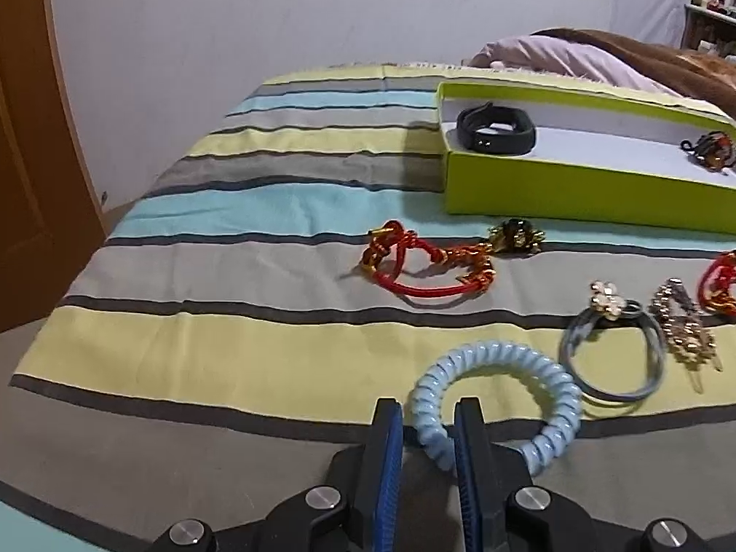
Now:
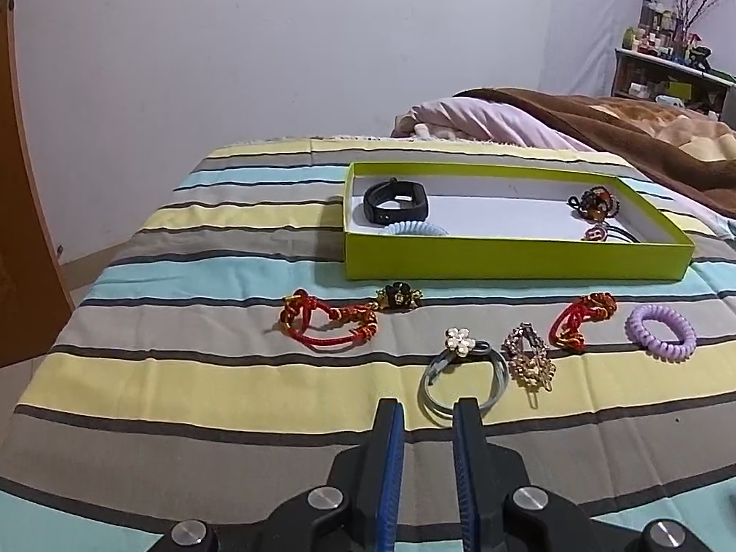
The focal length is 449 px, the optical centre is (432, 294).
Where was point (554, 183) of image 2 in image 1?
[665, 124]
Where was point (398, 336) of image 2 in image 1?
[521, 289]
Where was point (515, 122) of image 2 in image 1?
[600, 64]
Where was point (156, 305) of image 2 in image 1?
[195, 243]
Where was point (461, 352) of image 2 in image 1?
[611, 314]
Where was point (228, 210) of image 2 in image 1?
[290, 134]
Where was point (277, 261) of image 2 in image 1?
[353, 188]
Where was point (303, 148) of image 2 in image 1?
[375, 74]
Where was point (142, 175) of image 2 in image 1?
[192, 117]
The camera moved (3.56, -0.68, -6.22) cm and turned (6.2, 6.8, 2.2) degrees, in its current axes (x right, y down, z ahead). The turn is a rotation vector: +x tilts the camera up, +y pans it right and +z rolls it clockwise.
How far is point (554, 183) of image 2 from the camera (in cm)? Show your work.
In image 1: (665, 124)
Lens distortion: too large to triangulate
Estimated depth ≈ 43.8 cm
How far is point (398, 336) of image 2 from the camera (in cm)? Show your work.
In image 1: (521, 289)
Lens distortion: small
Corrected for the turn = (521, 289) rotated by (-6.2, -6.8, -2.2) degrees = (468, 335)
Shift in x = 468 - 398 = 70 px
Pixels from centre = 468 - 432 = 36 px
Depth = (focal length * move right - pixels from centre * move ahead) / shift = (449 * 3.56 - 36 * (-6.22)) / 70 = (1598.44 - (-223.92)) / 70 = 1822.36 / 70 = 26.0 cm
